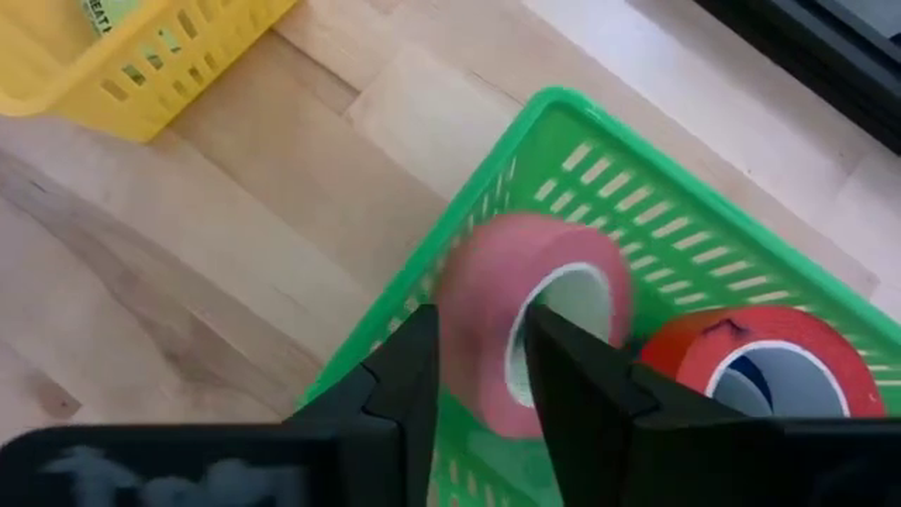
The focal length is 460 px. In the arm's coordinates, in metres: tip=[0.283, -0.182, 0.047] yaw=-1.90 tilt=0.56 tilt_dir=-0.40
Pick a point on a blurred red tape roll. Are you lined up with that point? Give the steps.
Blurred red tape roll: at (486, 303)
Where the gripper would land: (490, 331)
Offset right in the image ≈ -0.001 m
Offset up in the image ≈ 0.007 m
Image right, in the arm's axes = (cos(yaw), sin(yaw)) = (cos(-1.90), sin(-1.90)) = (-0.323, -0.946)
Image up, in the arm's axes = (-sin(yaw), cos(yaw)) = (0.946, -0.323)
Move = offset right * image right + offset up * image up = -0.001 * (-0.323, -0.946) + 0.007 * (0.946, -0.323) = (0.007, -0.001) m
New position = tip + move = (0.283, -0.182) + (0.007, -0.001) = (0.290, -0.183) m
Length of the move = sqrt(0.007^2 + (-0.001)^2) = 0.007 m
Lined up (within 0.02 m)? 0.007 < 0.02, so yes
